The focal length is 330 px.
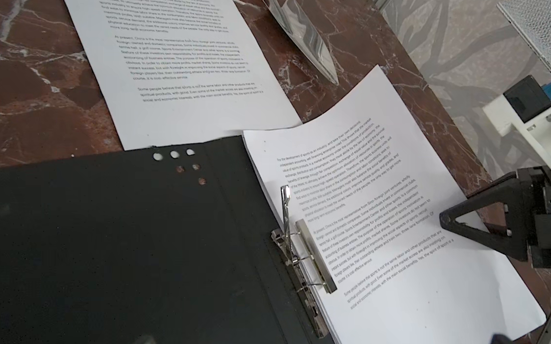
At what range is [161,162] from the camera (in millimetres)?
310

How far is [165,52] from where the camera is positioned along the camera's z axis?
37.8cm

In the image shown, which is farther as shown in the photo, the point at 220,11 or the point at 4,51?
the point at 220,11

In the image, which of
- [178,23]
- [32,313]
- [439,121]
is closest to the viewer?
[32,313]

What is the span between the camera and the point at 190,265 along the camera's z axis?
277 millimetres

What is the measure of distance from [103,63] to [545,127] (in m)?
0.40

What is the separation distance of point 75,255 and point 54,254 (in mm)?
12

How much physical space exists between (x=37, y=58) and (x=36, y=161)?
0.10 m

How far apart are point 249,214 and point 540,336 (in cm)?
46.9

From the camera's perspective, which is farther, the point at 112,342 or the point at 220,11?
the point at 220,11

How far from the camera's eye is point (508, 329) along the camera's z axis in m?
0.40

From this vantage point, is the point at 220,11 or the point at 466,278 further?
the point at 220,11

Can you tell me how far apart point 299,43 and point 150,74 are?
23.8 centimetres

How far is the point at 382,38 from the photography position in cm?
68.6

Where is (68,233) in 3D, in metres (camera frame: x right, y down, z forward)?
(-0.140, 0.040, 0.252)

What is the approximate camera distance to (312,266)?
30.8 cm

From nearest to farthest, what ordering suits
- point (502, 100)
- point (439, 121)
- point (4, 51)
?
point (502, 100) < point (4, 51) < point (439, 121)

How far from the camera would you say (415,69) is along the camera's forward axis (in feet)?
2.26

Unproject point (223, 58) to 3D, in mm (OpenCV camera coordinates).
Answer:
(-61, -130, 415)

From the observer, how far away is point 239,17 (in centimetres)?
47.3

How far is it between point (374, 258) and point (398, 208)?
0.09m

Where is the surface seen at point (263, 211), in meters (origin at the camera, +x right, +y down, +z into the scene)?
(-0.009, 0.036, 0.331)

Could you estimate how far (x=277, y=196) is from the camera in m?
0.34
